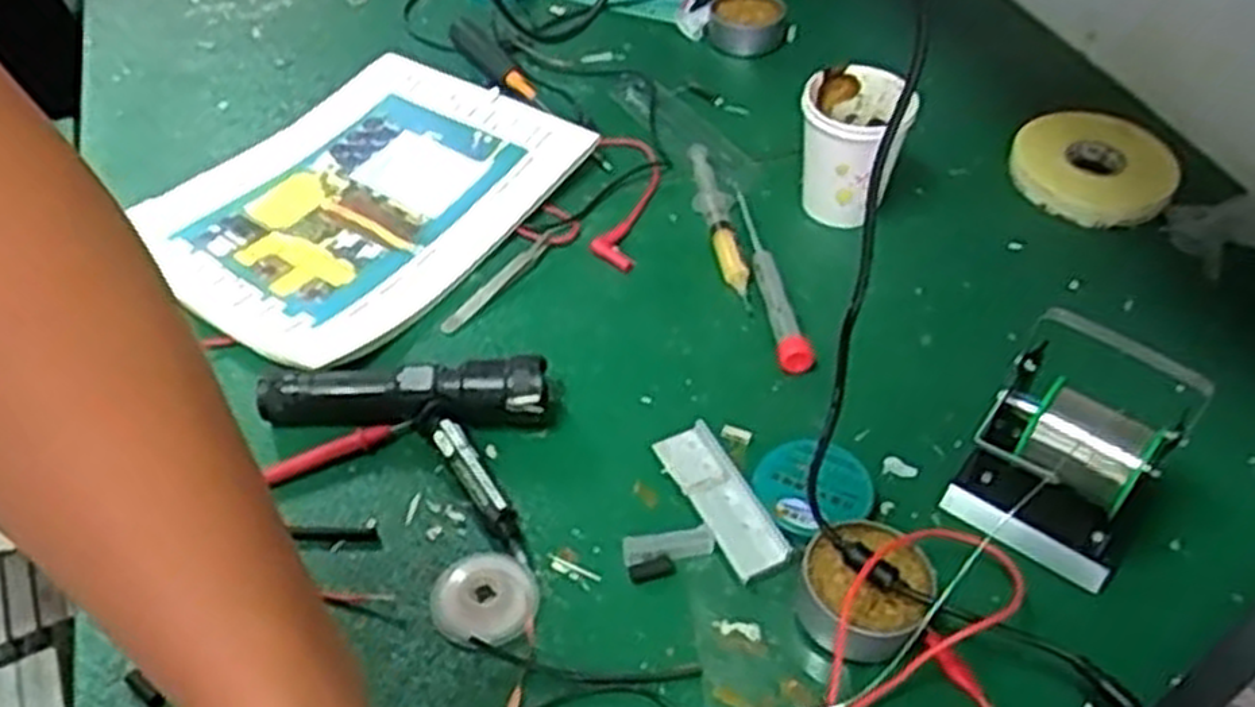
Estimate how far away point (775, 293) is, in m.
0.671
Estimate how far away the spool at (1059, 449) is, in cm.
52.3
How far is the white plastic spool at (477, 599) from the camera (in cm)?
53.6
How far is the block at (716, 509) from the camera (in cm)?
56.3
